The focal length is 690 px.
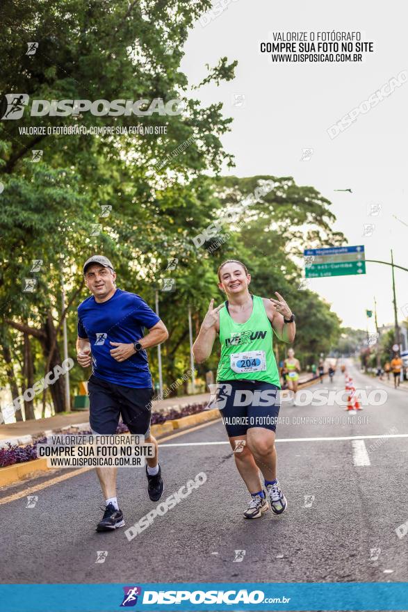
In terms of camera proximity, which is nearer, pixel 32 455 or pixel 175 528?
pixel 175 528

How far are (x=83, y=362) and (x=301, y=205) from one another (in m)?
36.9

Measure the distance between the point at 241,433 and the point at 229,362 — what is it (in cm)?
54

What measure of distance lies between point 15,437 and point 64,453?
5.35ft

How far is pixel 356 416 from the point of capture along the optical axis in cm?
1591

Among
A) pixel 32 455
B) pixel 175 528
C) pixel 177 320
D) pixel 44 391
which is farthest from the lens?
pixel 177 320

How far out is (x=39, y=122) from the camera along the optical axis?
15.4 m

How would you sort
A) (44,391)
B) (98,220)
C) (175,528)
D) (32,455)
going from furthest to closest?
(44,391), (98,220), (32,455), (175,528)

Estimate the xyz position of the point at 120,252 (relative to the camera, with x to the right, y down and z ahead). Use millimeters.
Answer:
(-2235, -1425, 18375)

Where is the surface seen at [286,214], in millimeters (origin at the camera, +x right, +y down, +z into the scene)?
(4843, -5352, 40156)

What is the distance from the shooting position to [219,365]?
17.0ft

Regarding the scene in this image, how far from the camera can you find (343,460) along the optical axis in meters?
8.23

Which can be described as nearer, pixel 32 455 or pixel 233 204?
pixel 32 455

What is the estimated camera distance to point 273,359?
5.23 metres

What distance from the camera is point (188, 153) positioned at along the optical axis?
16.9 m

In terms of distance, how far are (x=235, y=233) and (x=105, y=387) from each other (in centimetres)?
2694

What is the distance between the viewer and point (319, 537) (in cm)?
453

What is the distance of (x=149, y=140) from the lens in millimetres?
17188

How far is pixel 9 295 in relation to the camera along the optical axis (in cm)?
1709

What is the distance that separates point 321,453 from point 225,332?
177 inches

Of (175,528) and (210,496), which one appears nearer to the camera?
(175,528)

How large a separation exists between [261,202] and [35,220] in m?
28.6

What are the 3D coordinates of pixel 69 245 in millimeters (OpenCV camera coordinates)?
(-3353, -1503, 17141)
